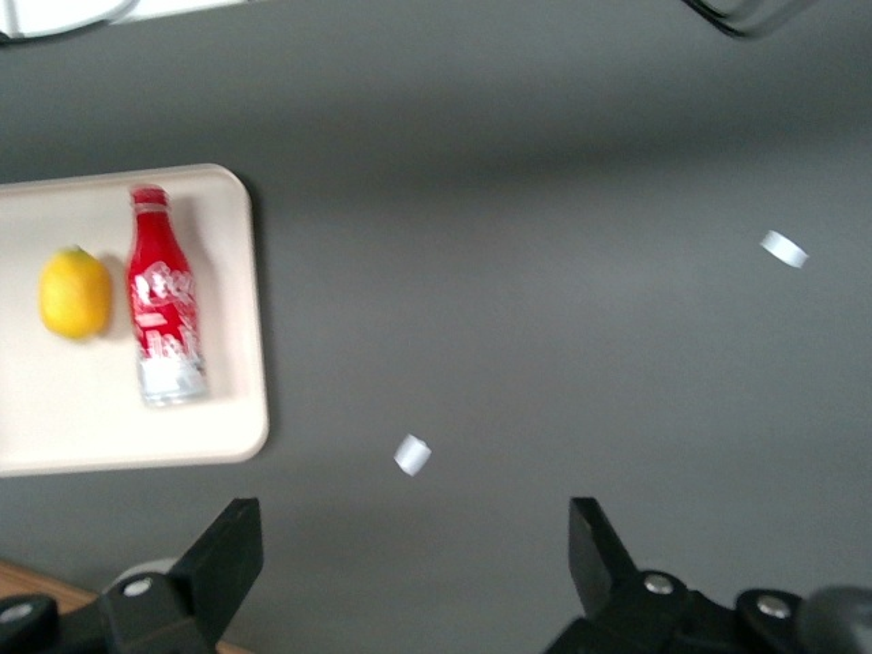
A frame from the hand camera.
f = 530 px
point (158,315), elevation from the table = 1.6 inches
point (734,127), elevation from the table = 0.0 inches
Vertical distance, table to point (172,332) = 1.4 inches
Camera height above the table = 18.6 inches
